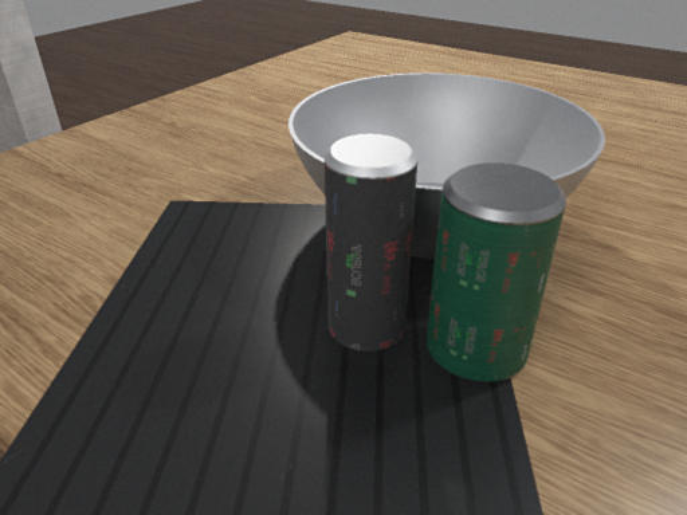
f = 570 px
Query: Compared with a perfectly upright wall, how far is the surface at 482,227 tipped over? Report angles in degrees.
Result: 0°
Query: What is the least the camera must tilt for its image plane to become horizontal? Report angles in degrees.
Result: 55°
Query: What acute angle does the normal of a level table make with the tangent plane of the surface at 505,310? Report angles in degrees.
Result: 0°
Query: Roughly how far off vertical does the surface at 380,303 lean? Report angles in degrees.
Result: 0°
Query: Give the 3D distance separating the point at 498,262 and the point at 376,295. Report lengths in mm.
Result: 80 mm
